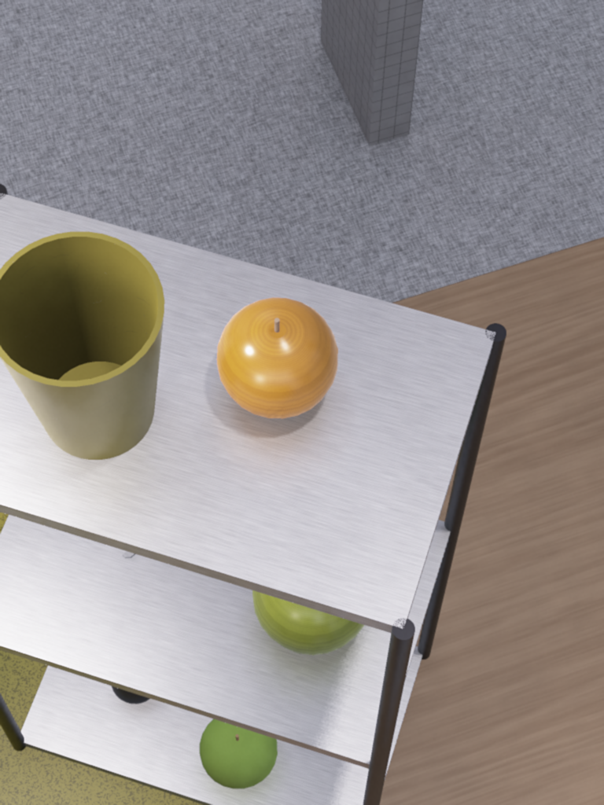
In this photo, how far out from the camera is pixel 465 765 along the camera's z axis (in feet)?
4.320

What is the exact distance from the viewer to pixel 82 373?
859 mm

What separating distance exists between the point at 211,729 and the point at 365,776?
13.2 centimetres

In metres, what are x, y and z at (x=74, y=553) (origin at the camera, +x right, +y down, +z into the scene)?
(-0.153, 0.101, 1.101)

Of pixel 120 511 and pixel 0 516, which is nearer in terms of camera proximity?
pixel 120 511

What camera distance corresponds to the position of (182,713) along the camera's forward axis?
1.322 metres

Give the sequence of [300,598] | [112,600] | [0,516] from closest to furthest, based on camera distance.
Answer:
1. [300,598]
2. [112,600]
3. [0,516]

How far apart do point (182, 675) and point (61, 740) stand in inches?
11.38

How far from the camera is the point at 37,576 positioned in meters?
1.093

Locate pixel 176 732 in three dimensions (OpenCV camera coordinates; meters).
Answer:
(-0.100, 0.264, 1.315)

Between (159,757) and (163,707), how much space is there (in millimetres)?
40

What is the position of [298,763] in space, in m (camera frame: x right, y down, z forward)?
(-0.003, 0.287, 1.304)

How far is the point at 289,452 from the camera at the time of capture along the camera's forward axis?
2.768 ft

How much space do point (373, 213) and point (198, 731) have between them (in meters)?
1.473

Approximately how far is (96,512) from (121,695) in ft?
1.660

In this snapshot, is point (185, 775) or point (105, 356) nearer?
point (105, 356)

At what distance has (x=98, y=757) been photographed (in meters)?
1.306

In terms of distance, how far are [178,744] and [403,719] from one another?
0.182 meters

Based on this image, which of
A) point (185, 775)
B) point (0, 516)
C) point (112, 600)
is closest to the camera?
point (112, 600)

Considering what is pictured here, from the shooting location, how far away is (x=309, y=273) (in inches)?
102.65

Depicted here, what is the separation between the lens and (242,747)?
125.3 cm

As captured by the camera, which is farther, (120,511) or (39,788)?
(39,788)

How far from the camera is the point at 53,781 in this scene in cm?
130.8
